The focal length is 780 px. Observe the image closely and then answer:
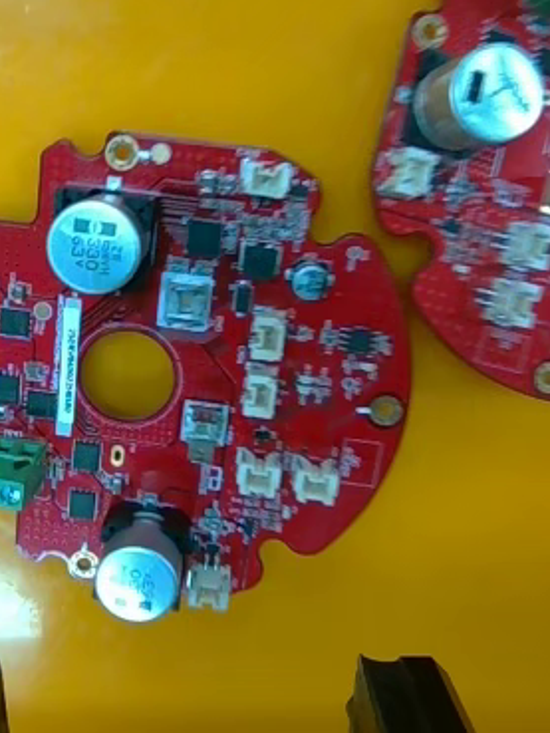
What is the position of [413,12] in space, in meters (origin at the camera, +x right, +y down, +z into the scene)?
(0.026, -0.066, 0.145)

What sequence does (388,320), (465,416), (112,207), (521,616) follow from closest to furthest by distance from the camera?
1. (112,207)
2. (388,320)
3. (465,416)
4. (521,616)

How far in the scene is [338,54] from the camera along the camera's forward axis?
0.474 ft

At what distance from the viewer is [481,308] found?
0.151 metres

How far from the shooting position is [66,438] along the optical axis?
0.153 m

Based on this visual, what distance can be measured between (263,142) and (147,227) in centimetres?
3.1

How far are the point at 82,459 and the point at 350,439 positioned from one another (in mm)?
53

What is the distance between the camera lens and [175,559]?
14.7cm

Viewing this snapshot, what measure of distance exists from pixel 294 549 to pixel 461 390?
0.049 metres

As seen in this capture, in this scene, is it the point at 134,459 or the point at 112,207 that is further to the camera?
the point at 134,459

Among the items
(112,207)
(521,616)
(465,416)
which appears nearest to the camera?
(112,207)

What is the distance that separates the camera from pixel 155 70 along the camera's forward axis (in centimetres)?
13.9

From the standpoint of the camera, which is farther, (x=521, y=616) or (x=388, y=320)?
(x=521, y=616)

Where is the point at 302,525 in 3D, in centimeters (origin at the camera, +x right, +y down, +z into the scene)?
(0.5, 3.1, 15.9)

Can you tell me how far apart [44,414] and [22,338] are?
0.61 inches

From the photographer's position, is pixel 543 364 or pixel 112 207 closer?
pixel 112 207

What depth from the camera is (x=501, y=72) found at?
0.126 meters

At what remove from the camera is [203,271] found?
0.468ft

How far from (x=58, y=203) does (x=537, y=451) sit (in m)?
0.117

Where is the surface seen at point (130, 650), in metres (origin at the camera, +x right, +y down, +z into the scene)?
(-0.033, 0.064, 0.178)

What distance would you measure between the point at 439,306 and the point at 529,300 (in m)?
0.016

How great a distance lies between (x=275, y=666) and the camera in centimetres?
18.7

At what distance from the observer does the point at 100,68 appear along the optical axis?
0.137 meters
